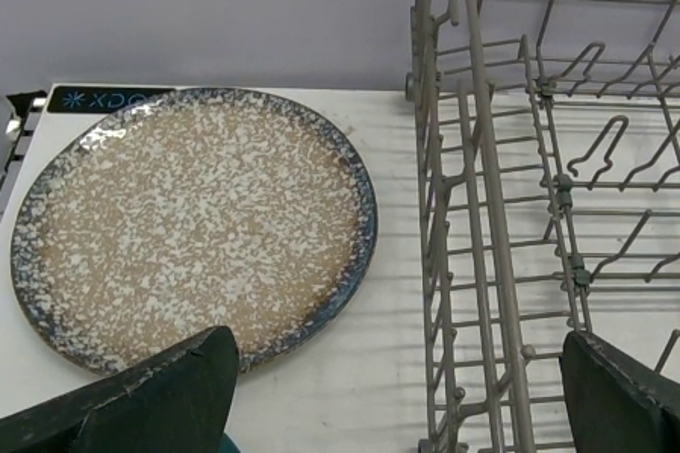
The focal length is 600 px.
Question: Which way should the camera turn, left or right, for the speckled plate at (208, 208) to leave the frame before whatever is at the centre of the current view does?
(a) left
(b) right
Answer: b

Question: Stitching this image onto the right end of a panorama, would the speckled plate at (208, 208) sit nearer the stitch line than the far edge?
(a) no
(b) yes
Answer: b

